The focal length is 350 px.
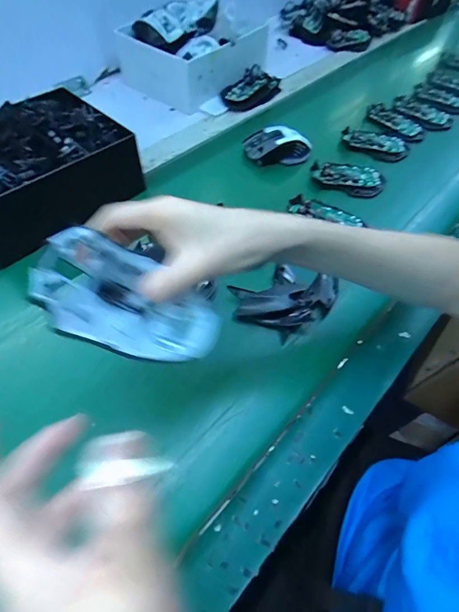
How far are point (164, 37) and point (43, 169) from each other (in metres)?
0.396

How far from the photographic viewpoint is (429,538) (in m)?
0.242

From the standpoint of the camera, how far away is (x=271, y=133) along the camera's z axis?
0.568 metres

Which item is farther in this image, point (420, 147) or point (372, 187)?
point (420, 147)

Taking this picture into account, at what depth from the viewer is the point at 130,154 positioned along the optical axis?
48.4 cm

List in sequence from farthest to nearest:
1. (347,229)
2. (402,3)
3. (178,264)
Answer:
(402,3), (347,229), (178,264)

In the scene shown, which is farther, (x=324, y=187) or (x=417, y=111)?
(x=417, y=111)

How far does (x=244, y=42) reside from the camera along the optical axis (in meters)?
0.656

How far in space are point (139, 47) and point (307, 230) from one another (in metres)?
0.601

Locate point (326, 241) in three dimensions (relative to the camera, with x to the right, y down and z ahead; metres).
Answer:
(0.071, -0.047, 0.256)

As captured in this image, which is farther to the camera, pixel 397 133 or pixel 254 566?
pixel 397 133

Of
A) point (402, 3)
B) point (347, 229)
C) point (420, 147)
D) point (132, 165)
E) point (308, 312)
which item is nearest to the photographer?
point (347, 229)

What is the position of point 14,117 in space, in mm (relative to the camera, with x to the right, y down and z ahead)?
(-263, -231, 430)

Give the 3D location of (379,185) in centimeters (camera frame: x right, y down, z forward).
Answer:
(23.4, -18.8, 54.7)

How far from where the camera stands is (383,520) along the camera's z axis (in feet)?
1.288

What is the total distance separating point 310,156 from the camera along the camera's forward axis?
574 mm

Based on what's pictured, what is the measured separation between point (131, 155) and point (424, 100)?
57.8 centimetres

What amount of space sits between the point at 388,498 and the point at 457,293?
25.4 cm

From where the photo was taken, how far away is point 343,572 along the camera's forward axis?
0.404 metres

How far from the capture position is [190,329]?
24.8cm

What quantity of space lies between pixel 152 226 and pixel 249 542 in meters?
0.262

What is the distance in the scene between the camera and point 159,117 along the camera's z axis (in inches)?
26.38

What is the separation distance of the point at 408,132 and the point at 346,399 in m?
0.523
